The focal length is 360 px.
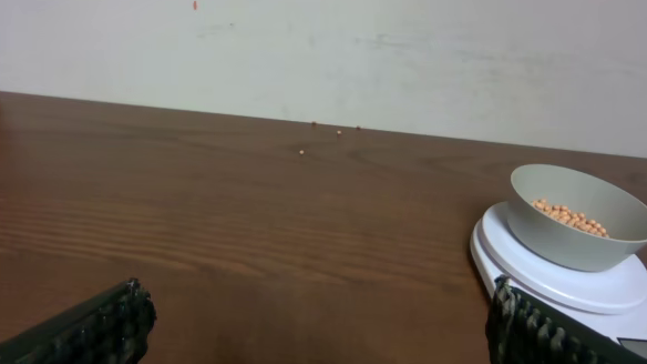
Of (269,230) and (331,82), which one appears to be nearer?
(269,230)

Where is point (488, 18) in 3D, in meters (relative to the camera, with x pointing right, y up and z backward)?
(0.242, 0.241, -0.526)

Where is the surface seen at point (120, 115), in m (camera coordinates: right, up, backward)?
(-0.319, 0.103, -0.559)

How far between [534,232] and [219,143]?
40.5 centimetres

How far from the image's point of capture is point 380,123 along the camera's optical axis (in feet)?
2.009

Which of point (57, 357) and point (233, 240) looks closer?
point (57, 357)

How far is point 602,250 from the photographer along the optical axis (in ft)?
0.921

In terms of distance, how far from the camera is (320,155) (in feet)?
1.700

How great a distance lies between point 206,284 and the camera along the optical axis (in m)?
0.303

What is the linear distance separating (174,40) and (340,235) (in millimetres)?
405

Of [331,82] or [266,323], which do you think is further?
[331,82]

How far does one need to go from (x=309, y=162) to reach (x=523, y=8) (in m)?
0.384

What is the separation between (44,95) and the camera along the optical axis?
1.943ft

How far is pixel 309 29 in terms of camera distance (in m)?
0.536

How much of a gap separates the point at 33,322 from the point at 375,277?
266 mm

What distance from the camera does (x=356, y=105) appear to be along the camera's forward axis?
1.957 feet

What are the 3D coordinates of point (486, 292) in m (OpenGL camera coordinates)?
(0.149, -0.101, -0.328)

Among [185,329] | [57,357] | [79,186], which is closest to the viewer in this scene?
[57,357]

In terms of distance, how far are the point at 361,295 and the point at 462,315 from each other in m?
0.086

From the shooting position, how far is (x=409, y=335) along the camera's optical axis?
11.10 inches

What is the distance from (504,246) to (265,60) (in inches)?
16.79

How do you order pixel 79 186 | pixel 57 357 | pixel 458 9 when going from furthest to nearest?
pixel 458 9 → pixel 79 186 → pixel 57 357

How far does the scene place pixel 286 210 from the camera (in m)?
0.402
